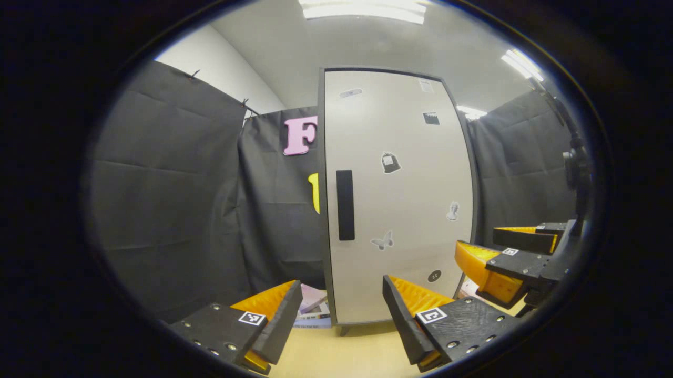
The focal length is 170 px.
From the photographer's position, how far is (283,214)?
3.159ft

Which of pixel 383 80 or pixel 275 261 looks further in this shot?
pixel 275 261

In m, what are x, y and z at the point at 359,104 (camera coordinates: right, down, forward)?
(0.056, -0.228, 0.341)

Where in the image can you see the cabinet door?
(399, 199)

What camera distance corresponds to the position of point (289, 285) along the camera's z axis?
11.9 centimetres

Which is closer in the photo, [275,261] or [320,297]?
[320,297]

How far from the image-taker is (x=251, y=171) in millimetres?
998

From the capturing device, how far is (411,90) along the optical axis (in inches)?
13.44

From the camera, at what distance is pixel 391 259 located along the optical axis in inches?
12.94

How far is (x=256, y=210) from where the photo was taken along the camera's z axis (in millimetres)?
961

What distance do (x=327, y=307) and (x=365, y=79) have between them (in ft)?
3.081

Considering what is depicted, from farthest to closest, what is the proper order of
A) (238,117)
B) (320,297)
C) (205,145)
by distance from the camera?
(238,117), (205,145), (320,297)

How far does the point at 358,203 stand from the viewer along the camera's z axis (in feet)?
1.084

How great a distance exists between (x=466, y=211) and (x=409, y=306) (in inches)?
14.77

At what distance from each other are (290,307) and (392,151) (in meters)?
0.346

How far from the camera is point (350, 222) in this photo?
0.323 meters

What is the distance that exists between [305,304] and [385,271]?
46.1 cm

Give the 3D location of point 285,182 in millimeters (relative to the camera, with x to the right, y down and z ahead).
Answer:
(-312, -57, 1016)
